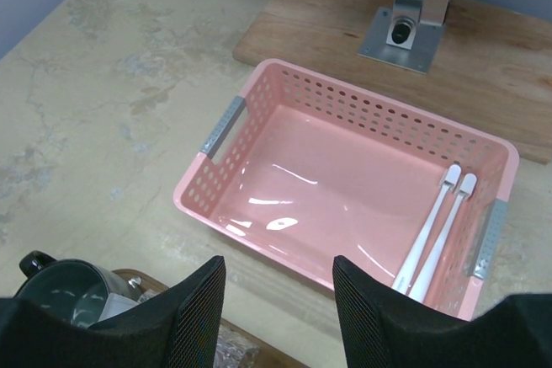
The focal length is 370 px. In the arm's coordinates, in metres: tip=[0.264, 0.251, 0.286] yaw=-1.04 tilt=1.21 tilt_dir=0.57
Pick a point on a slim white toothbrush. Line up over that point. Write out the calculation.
Slim white toothbrush: at (468, 186)
Spot straight below the gripper: (309, 321)
Offset right in the image ≈ 0.187 m
Offset up in the image ≈ 0.137 m
Image right, in the arm's axes = (cos(yaw), sin(yaw)) = (cos(-1.04), sin(-1.04)) = (0.506, -0.862)
Image up, in the arm's axes = (-sin(yaw), cos(yaw)) = (0.862, 0.506)
Move = offset right * image right + offset up * image up = 0.187 * (0.506, -0.862) + 0.137 * (0.862, 0.506) = (0.213, -0.092) m
New position = tip + move = (0.264, 0.251) + (0.213, -0.092) = (0.477, 0.159) m
Length of the move = sqrt(0.213^2 + (-0.092)^2) = 0.232 m
Lined up before the move (within 0.02 m)? 0.232 >= 0.02, so no
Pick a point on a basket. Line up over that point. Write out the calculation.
Basket: at (316, 190)
Spot straight below the gripper: (309, 321)
Offset right in the image ≈ 0.015 m
Offset up in the image ≈ 0.148 m
Image right, in the arm's axes = (cos(yaw), sin(yaw)) = (cos(-1.04), sin(-1.04)) = (0.506, -0.862)
Image up, in the arm's axes = (-sin(yaw), cos(yaw)) = (0.862, 0.506)
Move = offset right * image right + offset up * image up = 0.015 * (0.506, -0.862) + 0.148 * (0.862, 0.506) = (0.135, 0.062) m
New position = tip + move = (0.264, 0.251) + (0.135, 0.062) = (0.399, 0.313) m
Length of the move = sqrt(0.135^2 + 0.062^2) = 0.149 m
Lined up before the move (within 0.02 m)? 0.149 >= 0.02, so no
